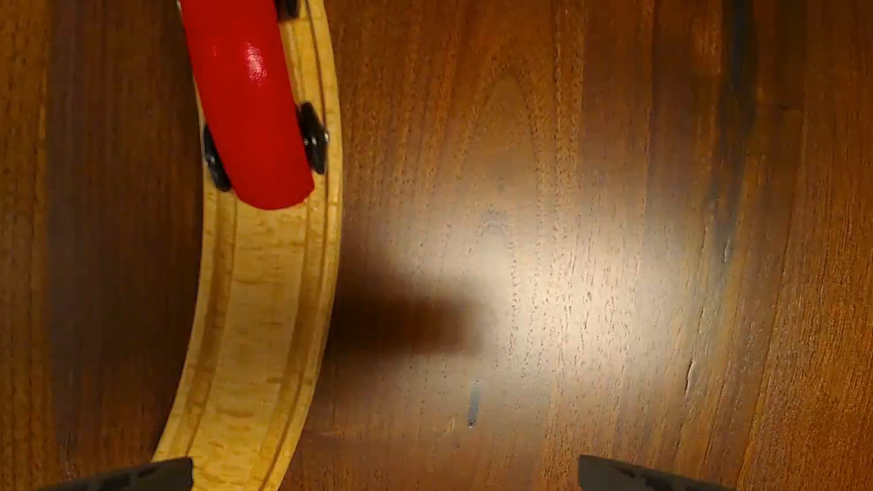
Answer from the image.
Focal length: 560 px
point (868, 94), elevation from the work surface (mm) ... 0
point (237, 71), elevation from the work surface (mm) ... 43
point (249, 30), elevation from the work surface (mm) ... 44
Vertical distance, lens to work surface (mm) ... 175
